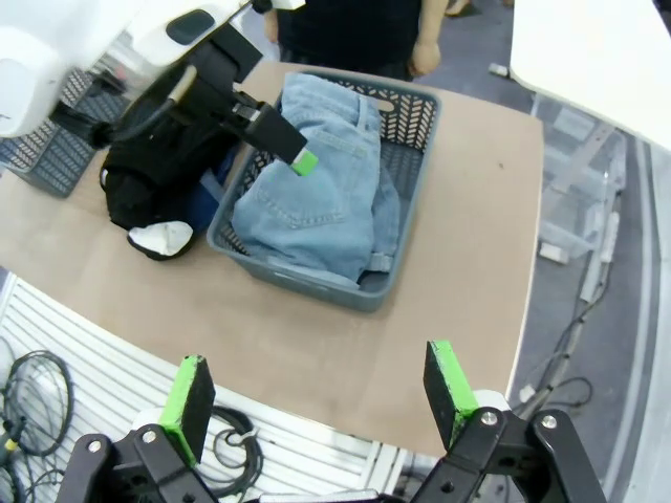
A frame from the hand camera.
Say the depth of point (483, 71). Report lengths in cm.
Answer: 181.9
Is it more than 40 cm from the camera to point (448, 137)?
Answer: Yep.
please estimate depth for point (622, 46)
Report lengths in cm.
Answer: 70.6
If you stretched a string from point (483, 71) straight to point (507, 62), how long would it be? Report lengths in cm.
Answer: 21.2
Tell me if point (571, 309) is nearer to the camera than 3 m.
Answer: Yep.
